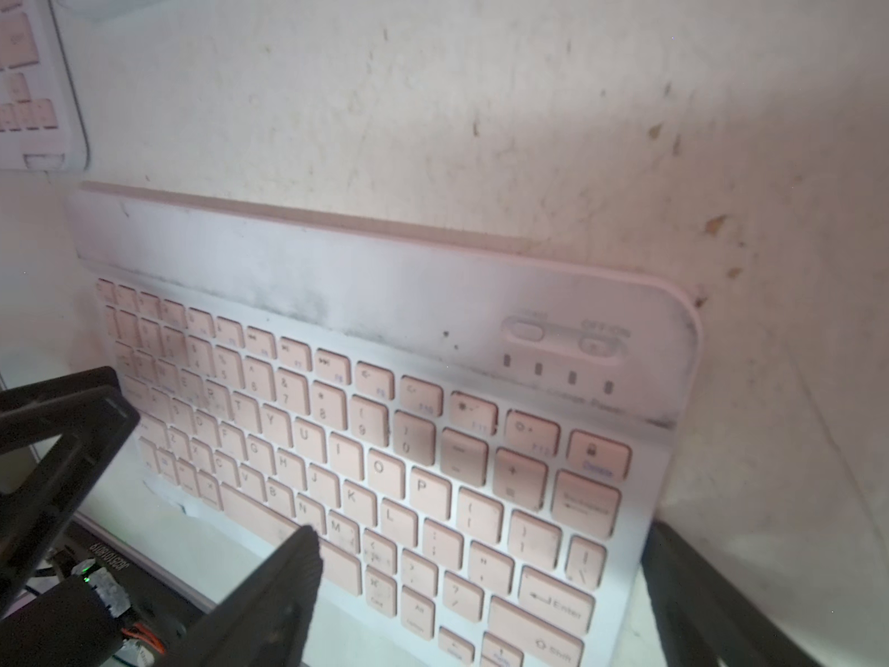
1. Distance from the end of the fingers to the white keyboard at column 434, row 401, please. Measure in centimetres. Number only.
3.8
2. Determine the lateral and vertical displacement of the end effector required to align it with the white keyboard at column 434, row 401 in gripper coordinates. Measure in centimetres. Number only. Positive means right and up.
-1.5, 2.1
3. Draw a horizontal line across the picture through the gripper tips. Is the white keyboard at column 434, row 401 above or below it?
above
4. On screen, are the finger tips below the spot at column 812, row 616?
no
